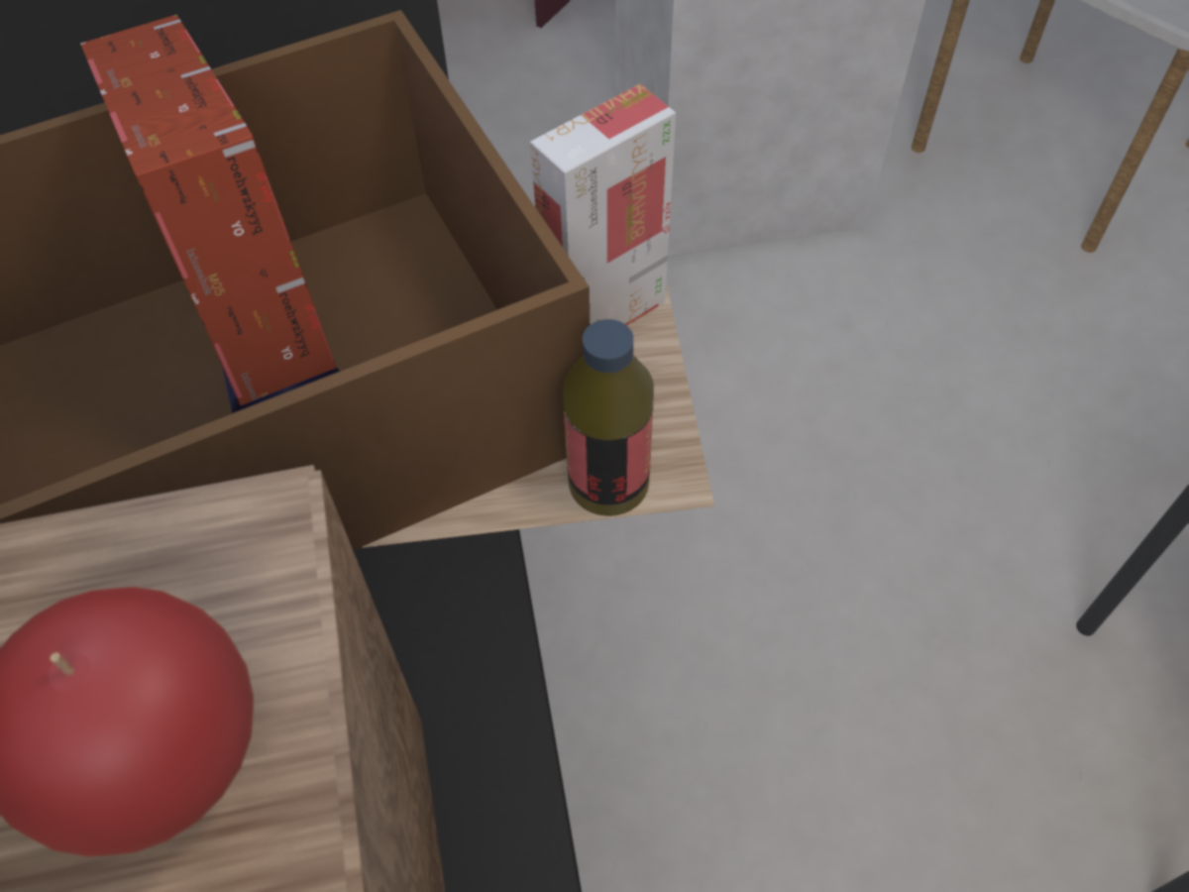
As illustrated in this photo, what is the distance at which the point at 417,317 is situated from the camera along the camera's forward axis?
2.850 ft

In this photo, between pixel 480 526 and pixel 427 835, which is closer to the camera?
pixel 427 835

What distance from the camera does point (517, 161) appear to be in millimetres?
2204

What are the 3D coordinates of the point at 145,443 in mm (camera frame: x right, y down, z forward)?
(-323, -2, 806)

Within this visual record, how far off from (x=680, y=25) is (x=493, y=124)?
0.699m

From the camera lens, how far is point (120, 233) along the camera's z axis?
2.733 ft

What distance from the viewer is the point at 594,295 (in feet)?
2.649

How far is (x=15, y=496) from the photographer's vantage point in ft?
2.570

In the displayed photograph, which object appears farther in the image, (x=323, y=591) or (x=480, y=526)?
(x=480, y=526)

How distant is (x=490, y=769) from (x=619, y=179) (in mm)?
381

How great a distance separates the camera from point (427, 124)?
0.838 meters

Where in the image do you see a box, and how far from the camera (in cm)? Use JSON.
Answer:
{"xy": [611, 199], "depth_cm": 74.2}

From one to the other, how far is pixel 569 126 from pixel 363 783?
0.454 meters

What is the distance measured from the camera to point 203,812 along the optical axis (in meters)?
0.351

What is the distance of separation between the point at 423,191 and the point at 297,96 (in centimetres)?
15.1

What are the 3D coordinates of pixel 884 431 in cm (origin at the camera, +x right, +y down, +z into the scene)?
(47.4, -2.3, 183.7)

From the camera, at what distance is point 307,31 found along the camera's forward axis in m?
1.187

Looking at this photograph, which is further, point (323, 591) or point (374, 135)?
point (374, 135)
